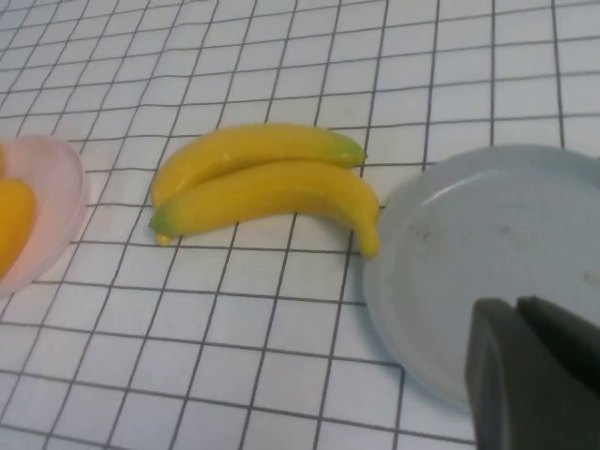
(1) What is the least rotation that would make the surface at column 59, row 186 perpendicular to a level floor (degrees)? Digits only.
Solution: 86
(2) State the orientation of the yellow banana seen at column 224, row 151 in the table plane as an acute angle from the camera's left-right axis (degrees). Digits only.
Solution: 5
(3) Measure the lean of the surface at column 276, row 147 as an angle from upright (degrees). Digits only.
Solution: 66
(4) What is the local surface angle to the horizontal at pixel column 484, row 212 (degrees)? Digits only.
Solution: 2
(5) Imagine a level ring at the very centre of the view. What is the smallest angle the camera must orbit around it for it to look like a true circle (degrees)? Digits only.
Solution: 38
